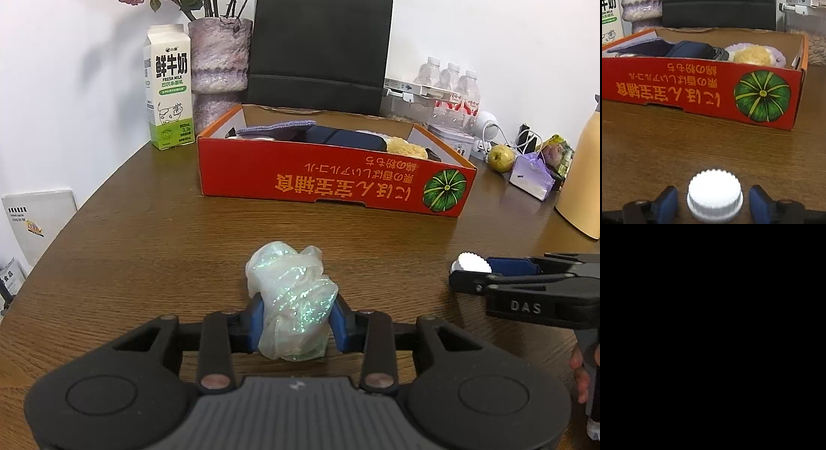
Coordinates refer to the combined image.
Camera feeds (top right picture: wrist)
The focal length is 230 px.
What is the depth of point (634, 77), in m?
0.275
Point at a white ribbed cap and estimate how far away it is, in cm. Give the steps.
Location: (715, 200)
Opposite edges: (687, 196), (743, 196)
Apparent size = 743 - 687 = 56 px
True size ≈ 3.6 cm
Depth = focal length * true size / apparent size = 230 * 3.6 / 56 = 14.8 cm
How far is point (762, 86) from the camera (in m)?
0.221
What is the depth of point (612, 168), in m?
0.202
